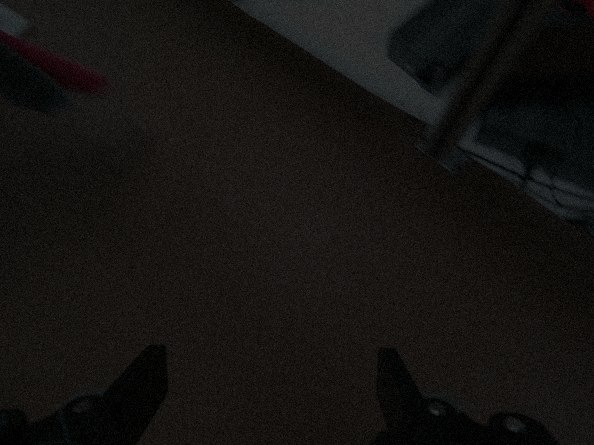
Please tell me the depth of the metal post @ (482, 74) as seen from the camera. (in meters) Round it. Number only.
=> 0.40
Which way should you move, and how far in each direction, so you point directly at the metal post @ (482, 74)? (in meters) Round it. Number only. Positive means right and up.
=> [+0.22, +0.20]
